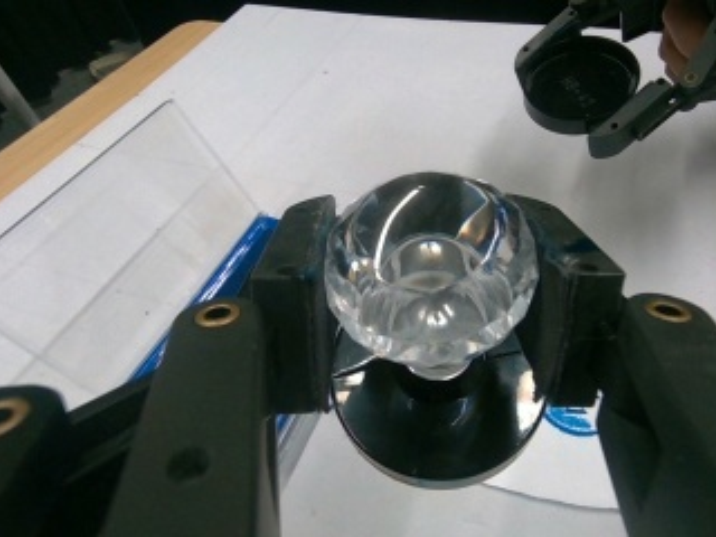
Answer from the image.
the stamp at (430, 274) or the cap at (580, 79) nearer to camera
Answer in a sentence. Answer: The nearer one is the stamp.
Find the distance between the surface at (195, 459) and the camera. In millimetres, please. Tell me briefly. Answer: Around 52 mm.
Which is nearest the camera out of the surface at (283, 245) and the surface at (381, 36)? Answer in a sentence. Answer: The closer one is the surface at (283, 245).
Let me know the depth of the surface at (74, 354). In millimetres, please. Tell me briefly. Answer: About 246 mm from the camera.
Quick one: depth of the surface at (359, 186) in millimetres? Tell me briefly. Answer: Maybe 345 mm.
Estimate how far the cap at (580, 79) lies from the stamp at (430, 274) in the physical scene. In millimetres, please. Tell me briefly. Answer: Approximately 208 mm.
What's the camera depth reading for the surface at (399, 121) in millimetres? Tell me briefly. Answer: 390 mm from the camera.
Judging from the image, how far is the surface at (283, 245) from the surface at (359, 186) in millimetres? Tell me briefly. Answer: Straight line: 266 mm.
